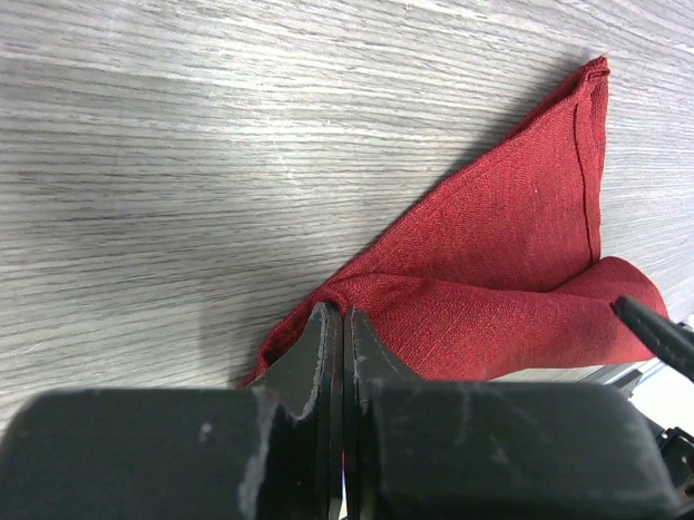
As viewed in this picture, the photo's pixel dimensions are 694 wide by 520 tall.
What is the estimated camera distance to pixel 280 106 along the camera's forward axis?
0.11 m

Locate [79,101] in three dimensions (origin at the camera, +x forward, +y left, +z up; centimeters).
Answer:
(8.7, 5.3, 3.2)

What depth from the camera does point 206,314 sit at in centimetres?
13.0

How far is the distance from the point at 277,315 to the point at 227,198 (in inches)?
1.86

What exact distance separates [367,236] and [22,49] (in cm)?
10.4

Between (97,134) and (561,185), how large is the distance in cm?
19.7

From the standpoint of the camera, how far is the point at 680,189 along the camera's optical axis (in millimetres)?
330

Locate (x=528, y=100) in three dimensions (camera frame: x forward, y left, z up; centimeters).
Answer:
(16.9, -7.1, 6.2)

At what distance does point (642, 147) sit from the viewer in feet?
0.83

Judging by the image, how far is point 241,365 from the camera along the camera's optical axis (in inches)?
5.82

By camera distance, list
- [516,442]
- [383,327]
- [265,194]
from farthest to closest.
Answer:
[383,327], [265,194], [516,442]

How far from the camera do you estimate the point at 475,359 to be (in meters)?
0.18

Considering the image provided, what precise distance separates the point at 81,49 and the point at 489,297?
0.16 m

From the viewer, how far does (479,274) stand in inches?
7.89

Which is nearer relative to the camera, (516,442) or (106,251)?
(516,442)

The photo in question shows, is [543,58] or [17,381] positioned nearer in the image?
[17,381]

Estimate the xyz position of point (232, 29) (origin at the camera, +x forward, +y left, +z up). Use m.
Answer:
(0.097, 0.026, 0.051)

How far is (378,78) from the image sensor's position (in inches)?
4.92

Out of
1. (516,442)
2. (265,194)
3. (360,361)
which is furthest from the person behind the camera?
(265,194)

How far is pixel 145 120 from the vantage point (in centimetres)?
9.5

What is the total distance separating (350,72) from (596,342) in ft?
0.61

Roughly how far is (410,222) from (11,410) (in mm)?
129

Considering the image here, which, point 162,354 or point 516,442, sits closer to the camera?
point 516,442
